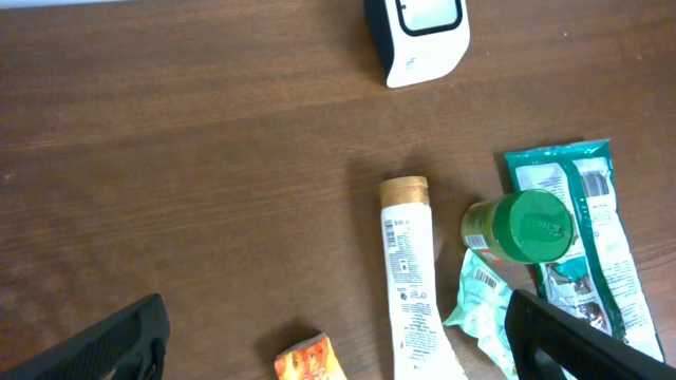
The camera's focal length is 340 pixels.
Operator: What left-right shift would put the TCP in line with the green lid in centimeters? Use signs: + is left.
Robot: -17.2
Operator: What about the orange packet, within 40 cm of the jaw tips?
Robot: Yes.
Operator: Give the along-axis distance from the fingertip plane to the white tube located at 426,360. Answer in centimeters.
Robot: 13.8
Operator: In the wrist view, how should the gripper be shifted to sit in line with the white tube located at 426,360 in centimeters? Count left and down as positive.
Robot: [-7.9, 20.1]
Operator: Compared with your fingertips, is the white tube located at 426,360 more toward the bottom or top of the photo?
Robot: Bottom.
